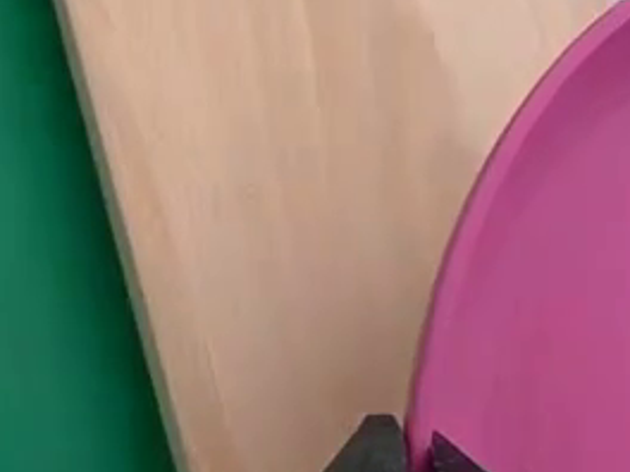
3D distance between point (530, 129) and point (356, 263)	76 millimeters.
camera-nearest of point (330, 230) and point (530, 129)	Point (530, 129).
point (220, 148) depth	183 millimeters.
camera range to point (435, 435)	95 millimeters.
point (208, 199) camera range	176 millimeters.
